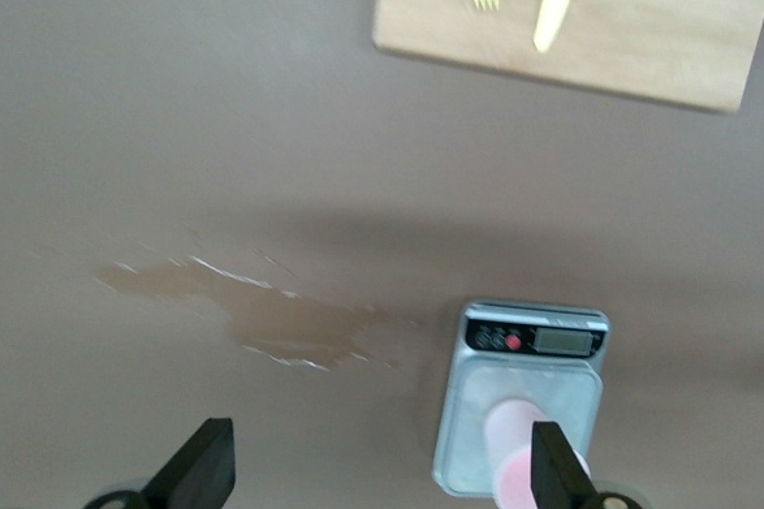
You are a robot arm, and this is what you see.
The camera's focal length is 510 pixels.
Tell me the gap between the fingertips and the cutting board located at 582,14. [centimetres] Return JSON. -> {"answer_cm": 38.0}
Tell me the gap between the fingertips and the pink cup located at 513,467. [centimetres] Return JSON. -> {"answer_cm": 27.3}
